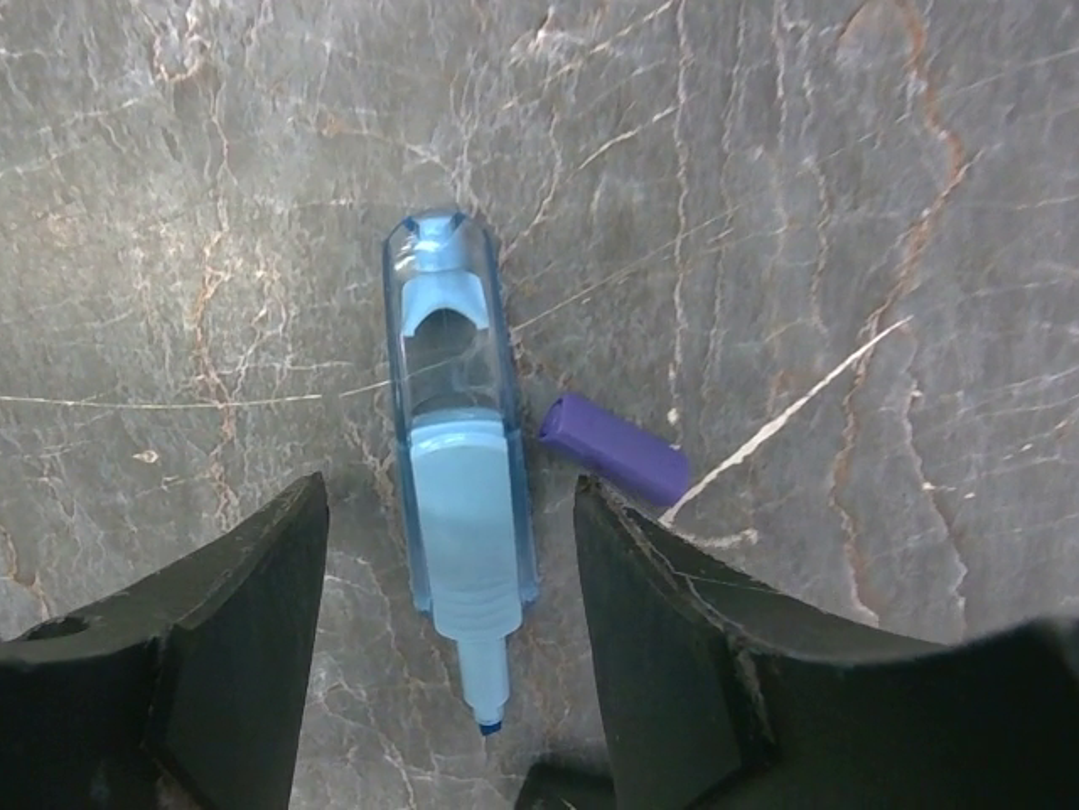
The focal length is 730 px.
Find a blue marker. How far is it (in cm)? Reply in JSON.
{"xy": [449, 341], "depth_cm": 13.7}
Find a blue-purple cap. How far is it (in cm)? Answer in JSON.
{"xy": [612, 448], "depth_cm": 14.8}
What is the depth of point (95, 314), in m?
0.145
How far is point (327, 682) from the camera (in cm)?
17.3
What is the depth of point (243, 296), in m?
0.144
